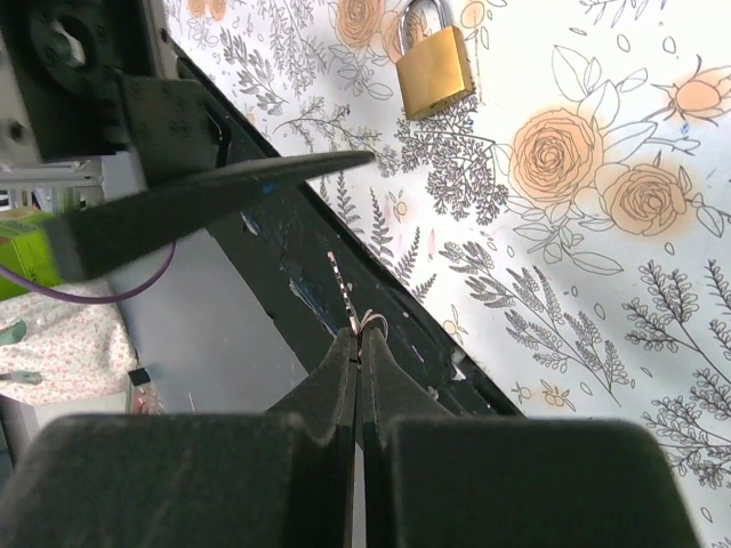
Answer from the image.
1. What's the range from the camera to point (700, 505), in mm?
174 mm
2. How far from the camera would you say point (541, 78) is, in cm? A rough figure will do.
19 cm
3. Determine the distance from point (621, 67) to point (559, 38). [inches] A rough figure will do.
1 in
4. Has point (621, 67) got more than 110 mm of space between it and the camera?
yes
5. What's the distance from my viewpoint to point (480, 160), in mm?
218 mm
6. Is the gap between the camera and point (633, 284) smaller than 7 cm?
no
